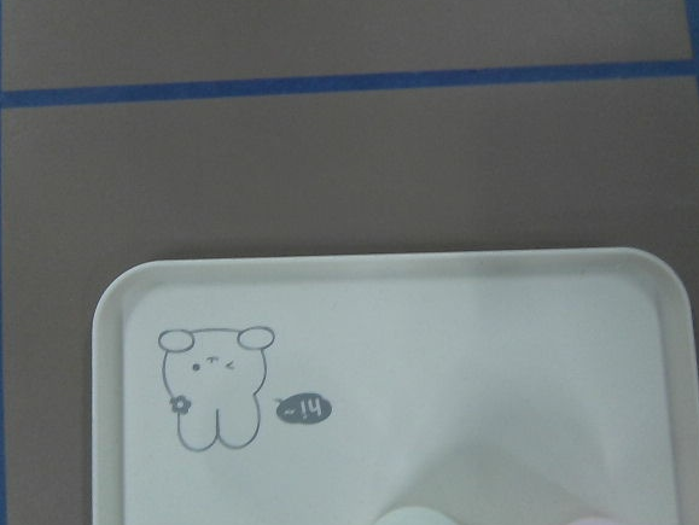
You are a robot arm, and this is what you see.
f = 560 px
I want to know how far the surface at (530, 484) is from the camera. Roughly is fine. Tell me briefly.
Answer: Seen from the camera, the surface at (530, 484) lies at a depth of 292 mm.
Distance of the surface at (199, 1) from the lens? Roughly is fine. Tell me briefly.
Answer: The surface at (199, 1) has a depth from the camera of 317 mm.
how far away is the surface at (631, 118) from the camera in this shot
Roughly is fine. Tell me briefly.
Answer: From the viewpoint of this photo, the surface at (631, 118) is 319 mm away.
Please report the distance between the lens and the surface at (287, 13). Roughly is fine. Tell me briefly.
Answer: Measured from the camera, the surface at (287, 13) is 318 mm away.
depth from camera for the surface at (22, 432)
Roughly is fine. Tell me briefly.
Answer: The surface at (22, 432) has a depth from the camera of 288 mm.
